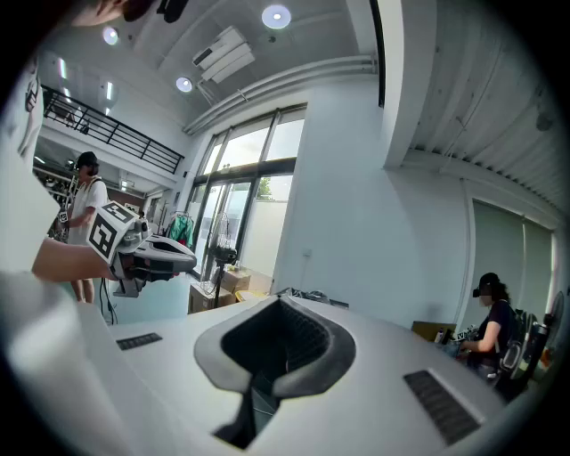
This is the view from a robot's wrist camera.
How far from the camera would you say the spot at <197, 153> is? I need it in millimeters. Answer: Approximately 3422 millimeters.
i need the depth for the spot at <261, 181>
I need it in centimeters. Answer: Approximately 244.8 centimeters.
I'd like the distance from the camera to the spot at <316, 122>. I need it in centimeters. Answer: Approximately 175.6 centimeters.
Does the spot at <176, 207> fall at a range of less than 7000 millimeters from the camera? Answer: Yes.
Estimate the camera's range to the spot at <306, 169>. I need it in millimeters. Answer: Approximately 1676 millimeters.
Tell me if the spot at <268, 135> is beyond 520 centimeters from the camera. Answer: No.
